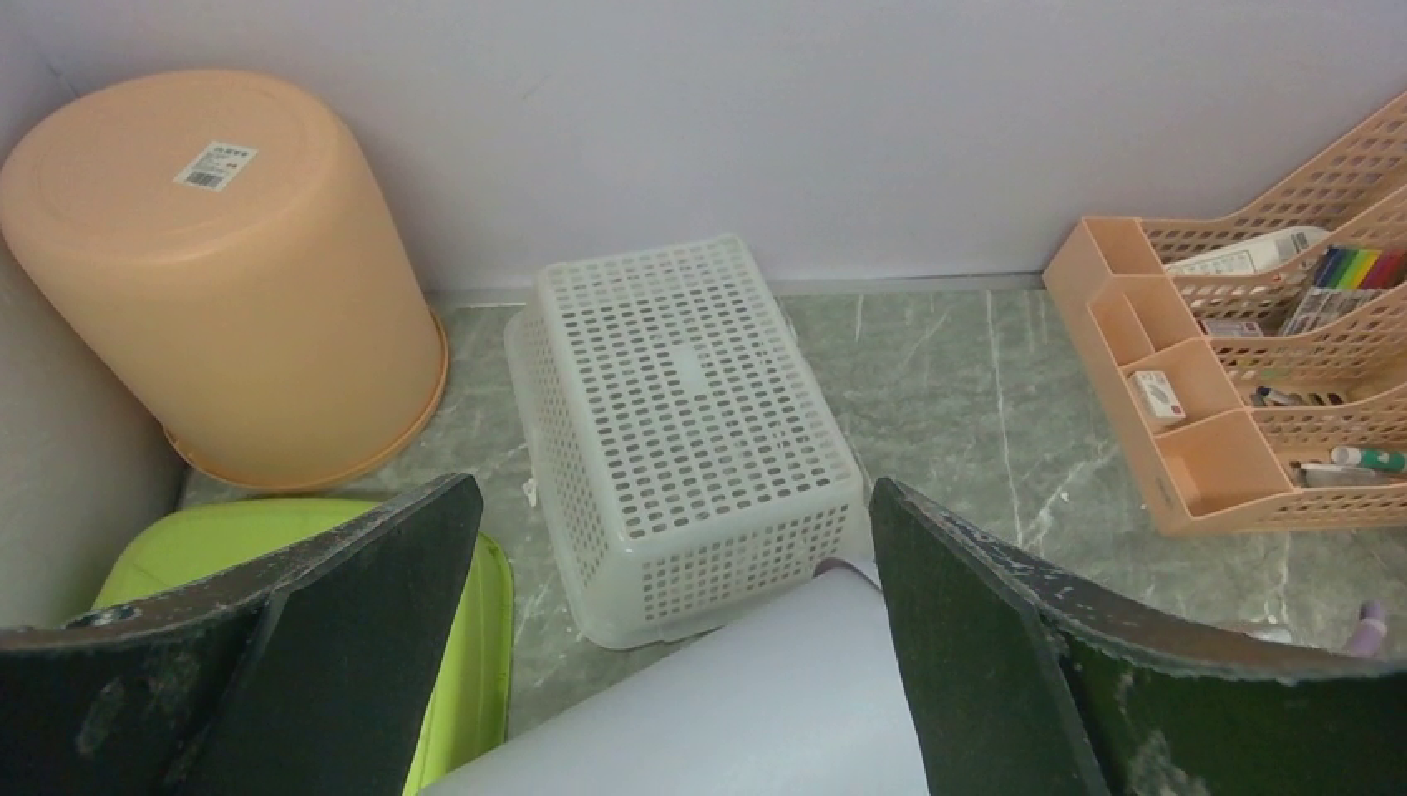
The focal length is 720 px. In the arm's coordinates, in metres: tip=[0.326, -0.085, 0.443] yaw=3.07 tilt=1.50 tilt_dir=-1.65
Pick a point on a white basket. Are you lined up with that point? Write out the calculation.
White basket: at (701, 485)
Going straight down, the gripper lands at: (633, 778)
Gap right in the picture ≈ 0.036 m
Gap up in the picture ≈ 0.179 m
Picture right, in the arm's axes = (cos(yaw), sin(yaw)) = (cos(3.07), sin(3.07)) = (-0.997, 0.072)
Picture up, in the arm's axes = (-sin(yaw), cos(yaw)) = (-0.072, -0.997)
Move = gap right * picture right + gap up * picture up = 0.036 * (-0.997, 0.072) + 0.179 * (-0.072, -0.997) = (-0.049, -0.176) m
New position = tip + move = (0.326, -0.085) + (-0.049, -0.176) = (0.277, -0.261) m
Length of the move = sqrt((-0.049)^2 + (-0.176)^2) = 0.183 m
Lined up (within 0.02 m)? 0.183 >= 0.02, so no
